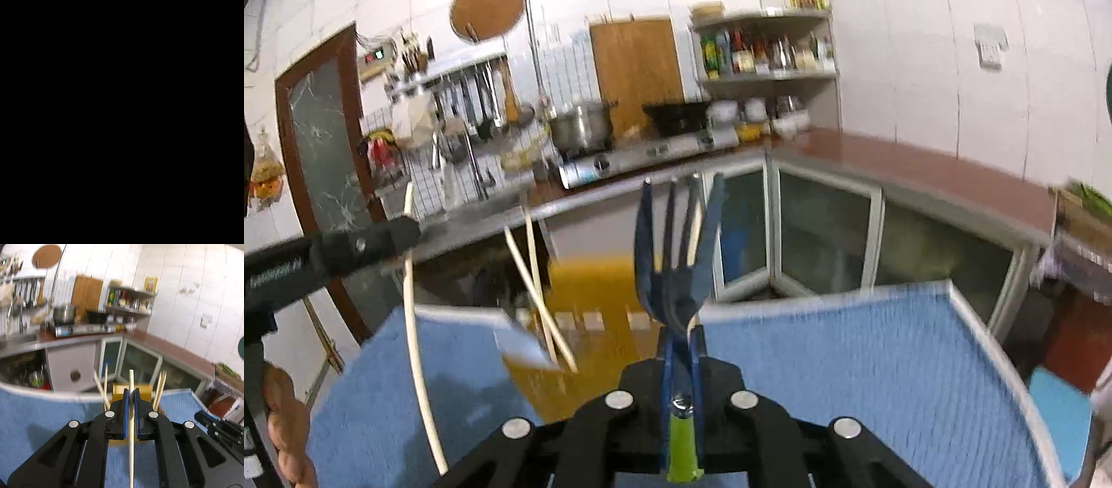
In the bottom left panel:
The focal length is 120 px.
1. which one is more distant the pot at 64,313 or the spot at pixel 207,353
the spot at pixel 207,353
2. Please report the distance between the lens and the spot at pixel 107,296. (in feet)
approx. 5.1 feet
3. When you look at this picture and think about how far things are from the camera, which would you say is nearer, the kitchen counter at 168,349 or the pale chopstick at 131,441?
the pale chopstick
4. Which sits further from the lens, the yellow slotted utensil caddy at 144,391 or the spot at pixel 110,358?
the spot at pixel 110,358
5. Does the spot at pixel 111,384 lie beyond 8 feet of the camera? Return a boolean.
false
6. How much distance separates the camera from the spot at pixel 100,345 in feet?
approx. 4.0 feet
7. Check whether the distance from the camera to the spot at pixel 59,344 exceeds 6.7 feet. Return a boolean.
false
